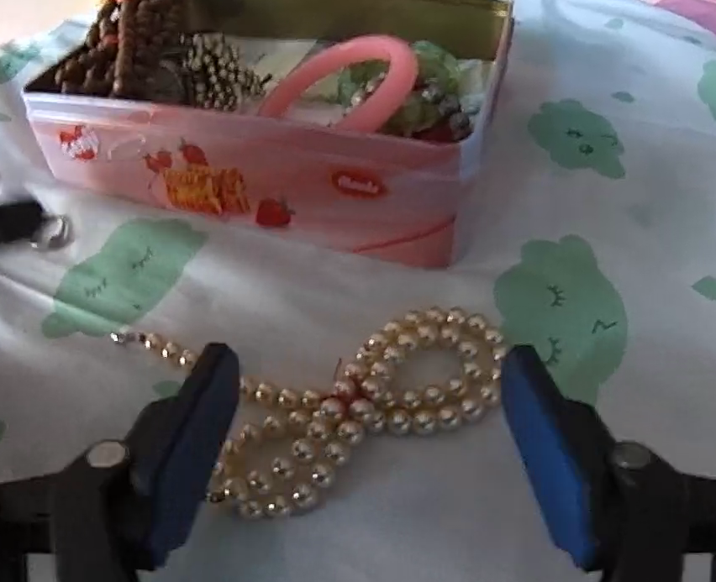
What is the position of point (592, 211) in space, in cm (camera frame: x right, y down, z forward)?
(8.8, -2.8, 17.8)

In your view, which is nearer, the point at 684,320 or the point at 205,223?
the point at 684,320

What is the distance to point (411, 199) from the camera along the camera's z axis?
149mm

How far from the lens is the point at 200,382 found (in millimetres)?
97

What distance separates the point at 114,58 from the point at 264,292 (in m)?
0.129

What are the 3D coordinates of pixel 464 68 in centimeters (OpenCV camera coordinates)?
(5.6, -11.5, 24.8)

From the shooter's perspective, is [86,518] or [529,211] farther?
[529,211]

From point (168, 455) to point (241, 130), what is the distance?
0.345ft

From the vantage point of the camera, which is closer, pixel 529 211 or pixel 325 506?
pixel 325 506

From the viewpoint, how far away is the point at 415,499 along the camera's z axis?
0.117 metres

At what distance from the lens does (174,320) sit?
156 mm

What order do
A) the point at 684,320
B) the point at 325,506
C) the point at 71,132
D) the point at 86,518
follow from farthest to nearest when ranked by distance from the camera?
the point at 71,132
the point at 684,320
the point at 325,506
the point at 86,518

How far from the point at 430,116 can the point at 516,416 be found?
0.140m

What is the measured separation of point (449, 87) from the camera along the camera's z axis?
220 mm

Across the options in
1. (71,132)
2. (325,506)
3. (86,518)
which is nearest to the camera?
(86,518)

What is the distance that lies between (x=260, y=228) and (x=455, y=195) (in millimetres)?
72

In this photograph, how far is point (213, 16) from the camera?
0.913 ft

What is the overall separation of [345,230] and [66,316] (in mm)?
101

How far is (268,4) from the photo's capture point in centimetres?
26.3

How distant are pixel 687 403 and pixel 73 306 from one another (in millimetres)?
196

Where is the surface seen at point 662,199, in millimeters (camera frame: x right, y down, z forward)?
(123, -33, 180)

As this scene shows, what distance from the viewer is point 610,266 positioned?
0.160 metres

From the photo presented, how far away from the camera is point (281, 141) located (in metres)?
0.148
